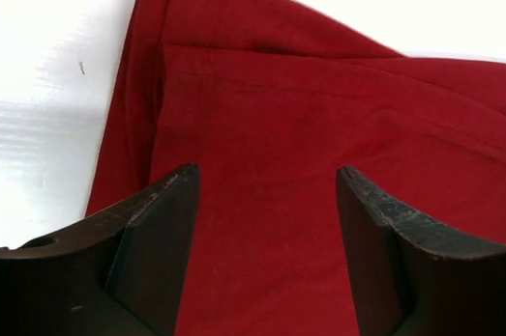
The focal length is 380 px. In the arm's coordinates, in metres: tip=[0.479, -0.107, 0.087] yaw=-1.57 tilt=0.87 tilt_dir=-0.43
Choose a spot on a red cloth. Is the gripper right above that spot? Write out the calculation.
Red cloth: at (243, 84)
Where the gripper would land: (218, 144)
Error right in the image ≈ 0.014 m
Error up in the image ≈ 0.033 m
Image right, in the arm's axes = (cos(yaw), sin(yaw)) = (cos(-1.57), sin(-1.57)) = (0.001, -1.000)
Image up, in the arm's axes = (-sin(yaw), cos(yaw)) = (1.000, 0.001)
Move = error right · image right + error up · image up = 0.014 · (0.001, -1.000) + 0.033 · (1.000, 0.001) = (0.033, -0.014) m
Target = tip + move = (0.479, -0.107) + (0.033, -0.014) = (0.512, -0.121) m
Distance to move = √(0.033² + (-0.014)²) = 0.036 m
Lined up (within 0.02 m)? 0.036 ≥ 0.02, so no
